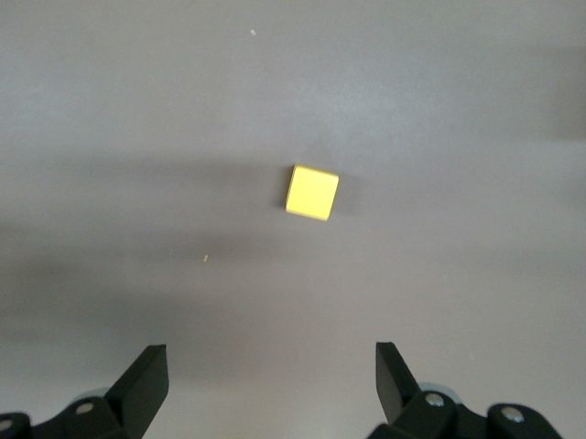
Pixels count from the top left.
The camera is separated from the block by 392 mm.
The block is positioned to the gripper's right.
